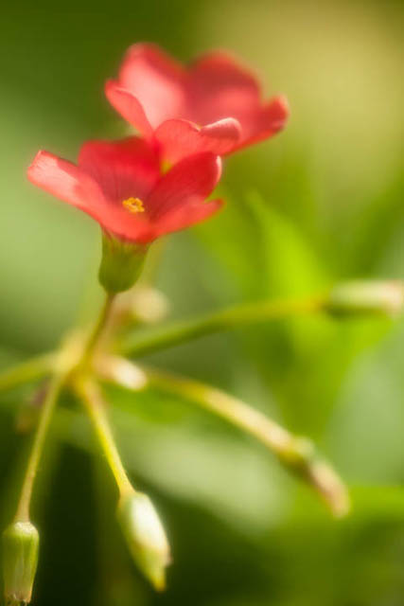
Q: length the flower stalk seen at 245,421 please
Report lengths in centimetres. Say it as you would aloud.
A: Three centimetres
Q: Guess the length of the red flower seen at 131,187. Report lengths in centimetres. Say it as you would aloud.
A: Two centimetres
Q: Say which is more distant from the camera: the flower stalk seen at 245,421 or the flower bud seen at 145,536.
A: The flower stalk
Q: How far into the scene is the red flower seen at 131,187, counting from the camera (centimetres)? Say it as you would aloud.
A: Fourteen centimetres
